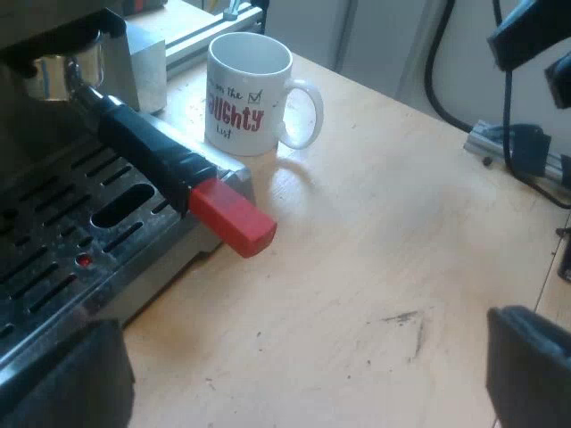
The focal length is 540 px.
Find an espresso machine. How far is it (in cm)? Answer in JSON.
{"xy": [114, 73], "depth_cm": 45.0}
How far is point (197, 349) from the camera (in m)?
0.391
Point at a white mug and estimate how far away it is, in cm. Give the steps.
Position in the image: (250, 89)
Opposite edges: (263, 35), (263, 153)
Size in pixels = 153 - 35 = 118 px
Actual size ~ 11.7 cm
Distance = focal length * actual size / size in pixels = 540 * 11.7 / 118 = 53.5 cm
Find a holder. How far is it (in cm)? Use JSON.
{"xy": [134, 134], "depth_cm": 30.4}
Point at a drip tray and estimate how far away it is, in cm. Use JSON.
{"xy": [62, 259], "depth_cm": 35.8}
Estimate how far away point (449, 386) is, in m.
0.405
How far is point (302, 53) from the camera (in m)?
1.440
